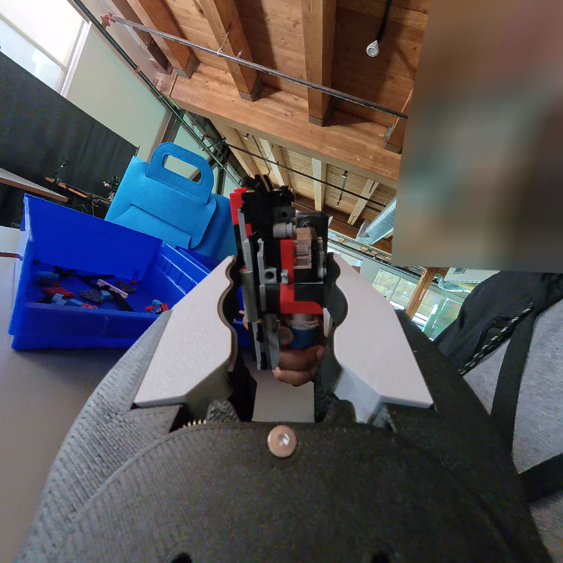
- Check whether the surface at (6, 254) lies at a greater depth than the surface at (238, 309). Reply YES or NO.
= YES
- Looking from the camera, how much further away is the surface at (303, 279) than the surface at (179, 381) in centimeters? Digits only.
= 6.4
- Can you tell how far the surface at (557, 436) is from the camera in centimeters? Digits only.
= 14.5
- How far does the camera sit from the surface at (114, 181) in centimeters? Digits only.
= 312.8
